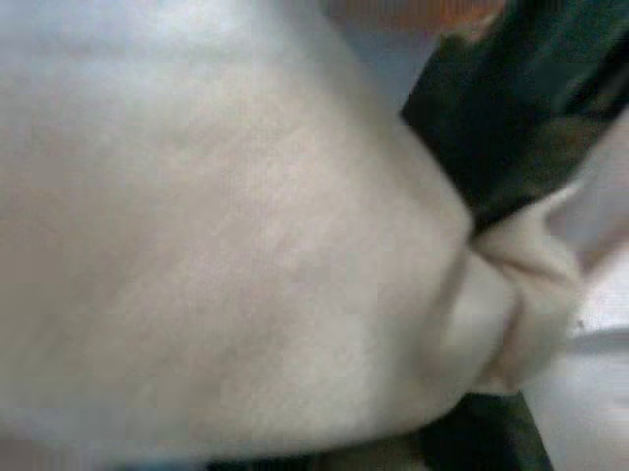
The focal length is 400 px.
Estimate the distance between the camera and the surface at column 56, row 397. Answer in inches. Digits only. 2.7
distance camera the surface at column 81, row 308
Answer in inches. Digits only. 2.7
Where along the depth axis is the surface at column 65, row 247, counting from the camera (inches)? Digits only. 2.7
